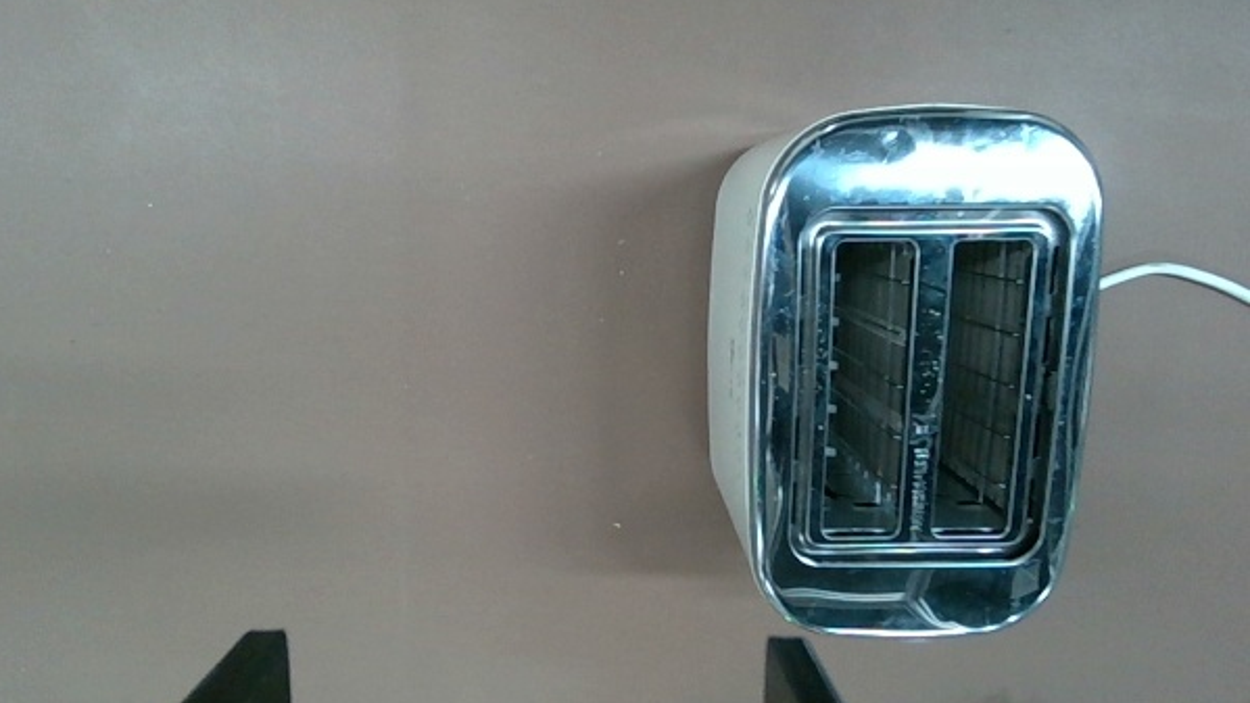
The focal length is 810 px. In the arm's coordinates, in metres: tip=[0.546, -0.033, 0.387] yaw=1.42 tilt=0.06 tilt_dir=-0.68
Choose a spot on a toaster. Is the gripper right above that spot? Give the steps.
Toaster: at (908, 251)
Going straight down, the gripper lands at: (582, 353)
Offset right in the image ≈ 0.153 m
Offset up in the image ≈ 0.073 m
Image right, in the arm's axes = (cos(yaw), sin(yaw)) = (cos(1.42), sin(1.42)) = (0.150, 0.989)
Image up, in the arm's axes = (-sin(yaw), cos(yaw)) = (-0.989, 0.150)
Move = offset right × image right + offset up × image up = 0.153 × (0.150, 0.989) + 0.073 × (-0.989, 0.150) = (-0.049, 0.162) m
Goal = tip + move = (0.546, -0.033) + (-0.049, 0.162) = (0.497, 0.129) m
Distance to move = √((-0.049)² + 0.162²) = 0.169 m
Lined up (within 0.02 m)? 0.169 ≥ 0.02, so no
